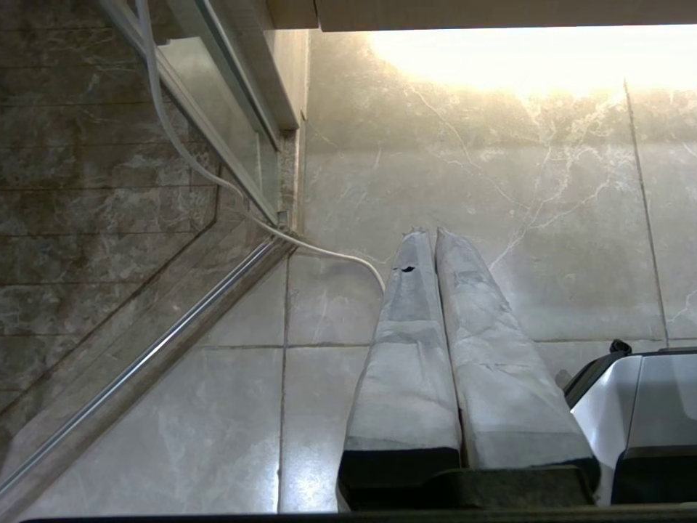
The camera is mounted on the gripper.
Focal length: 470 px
1. How far away does pixel [593, 51] sit from the point where this was shot? Use inches.
30.9
2. Could you check if pixel [82, 364] is closer to the camera than 20 inches?
Nope.
3. Tell me the distance between pixel [593, 51] and pixel [444, 94]. Use inches.
10.8
4. Report the depth value at pixel [444, 94]. Use inches.
31.3
5. Find the distance between pixel [473, 66] and pixel [82, 364]. Use inches.
30.7
